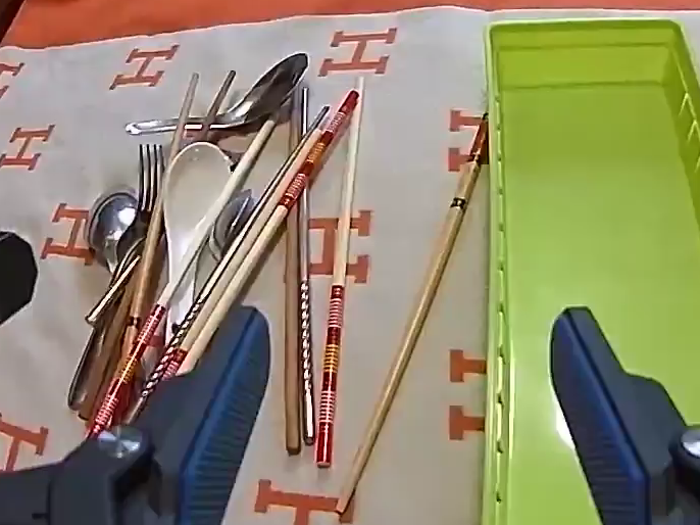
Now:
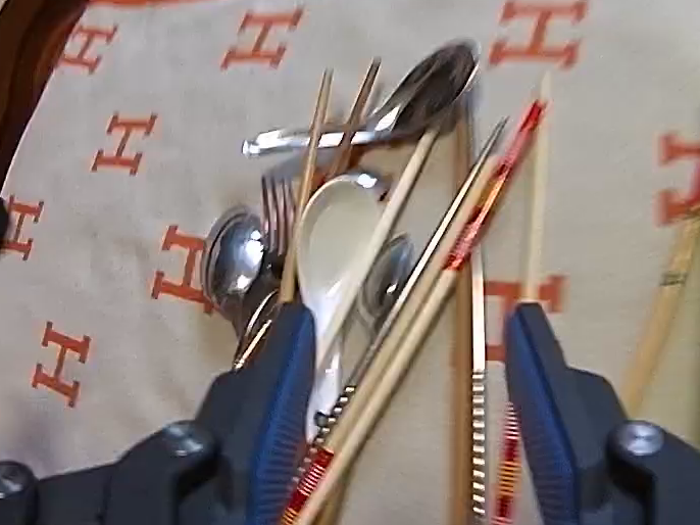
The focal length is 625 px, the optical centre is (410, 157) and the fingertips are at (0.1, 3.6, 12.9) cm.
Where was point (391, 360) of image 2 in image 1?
[233, 276]
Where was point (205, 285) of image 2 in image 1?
[87, 243]
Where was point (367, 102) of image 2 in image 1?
[224, 101]
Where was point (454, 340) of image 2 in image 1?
[286, 261]
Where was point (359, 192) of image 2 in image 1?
[213, 154]
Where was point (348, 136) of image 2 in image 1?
[207, 125]
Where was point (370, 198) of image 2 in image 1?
[223, 163]
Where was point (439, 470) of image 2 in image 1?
[274, 361]
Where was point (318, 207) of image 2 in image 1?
[181, 166]
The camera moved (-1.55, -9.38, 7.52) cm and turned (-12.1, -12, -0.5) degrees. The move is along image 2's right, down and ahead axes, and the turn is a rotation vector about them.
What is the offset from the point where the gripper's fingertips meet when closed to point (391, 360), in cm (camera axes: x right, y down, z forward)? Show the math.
Same point in image 1: (233, 276)
Lens distortion: small
Without the rotation = (233, 276) rotated by (12.1, 12, 0.5) degrees = (370, 139)
Parallax in y = 139 - 360 = -221 px
Pixels from centre = 139 - 157 = -18 px
Depth = (focal length * move down - pixels from centre * move ahead) / parallax = (625 * (-9.38) - (-18) * 7.52) / (-221) = (-5862.5 - (-135.36)) / (-221) = -5727.14 / (-221) = 25.9 cm
Right of the camera ~ -0.8 cm
Down from the camera ~ 8.7 cm
Offset = (right, down, depth) - fingertips = (-0.8, 8.7, 25.9) - (0.1, 3.6, 12.9) = (-0.9, 5.1, 13.0) cm
Is that point where the fingertips would close? no
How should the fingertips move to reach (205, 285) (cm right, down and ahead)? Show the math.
Same point in image 1: (87, 243)
Lens distortion: large, but it has little effect on this depth
Without the rotation = (87, 243) rotated by (12.1, 12, 0.5) degrees = (240, 106)
Parallax in y = 106 - 285 = -179 px
Pixels from centre = 106 - 157 = -51 px
Depth = (focal length * move down - pixels from centre * move ahead) / parallax = (625 * (-9.38) - (-51) * 7.52) / (-179) = (-5862.5 - (-383.52)) / (-179) = -5478.98 / (-179) = 30.6 cm
Right of the camera ~ -10.6 cm
Down from the camera ~ 6.6 cm
Offset = (right, down, depth) - fingertips = (-10.6, 6.6, 30.6) - (0.1, 3.6, 12.9) = (-10.7, 3.0, 17.7) cm
Is that point where the fingertips would close? no
